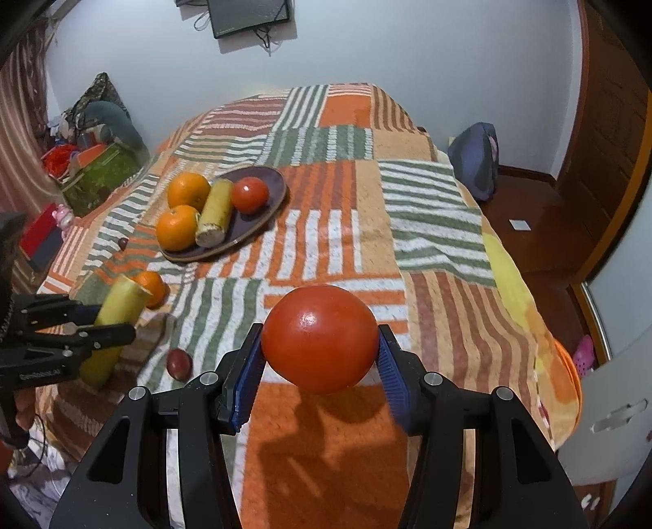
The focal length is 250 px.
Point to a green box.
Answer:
(97,174)

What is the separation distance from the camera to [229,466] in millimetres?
124

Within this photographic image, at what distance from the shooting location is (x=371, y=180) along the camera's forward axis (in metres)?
0.318

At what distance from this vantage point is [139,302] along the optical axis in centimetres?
16.6

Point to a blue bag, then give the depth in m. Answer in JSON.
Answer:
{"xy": [474, 161], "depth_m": 1.047}

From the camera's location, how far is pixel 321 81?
105.4cm

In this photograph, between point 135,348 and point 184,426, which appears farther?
point 135,348

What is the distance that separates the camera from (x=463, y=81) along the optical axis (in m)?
0.936

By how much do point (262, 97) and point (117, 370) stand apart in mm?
705

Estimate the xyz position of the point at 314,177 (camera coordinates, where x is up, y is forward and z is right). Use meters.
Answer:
(0.132, 0.345, -0.006)

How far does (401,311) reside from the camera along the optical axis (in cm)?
18.6

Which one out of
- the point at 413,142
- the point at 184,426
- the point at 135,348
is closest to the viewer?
the point at 184,426

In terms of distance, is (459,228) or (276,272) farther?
(459,228)

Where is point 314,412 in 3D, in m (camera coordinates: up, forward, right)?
(-0.100, 0.156, -0.003)

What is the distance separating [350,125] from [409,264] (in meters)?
0.365

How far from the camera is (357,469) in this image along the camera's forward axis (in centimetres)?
12.9

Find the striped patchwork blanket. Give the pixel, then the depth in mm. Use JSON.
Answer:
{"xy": [428, 243], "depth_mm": 240}

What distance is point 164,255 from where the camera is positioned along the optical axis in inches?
10.80

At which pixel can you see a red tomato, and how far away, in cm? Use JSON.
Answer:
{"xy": [320, 337], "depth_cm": 9.0}

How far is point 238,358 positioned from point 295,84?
1415 mm

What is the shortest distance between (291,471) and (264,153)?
508 millimetres
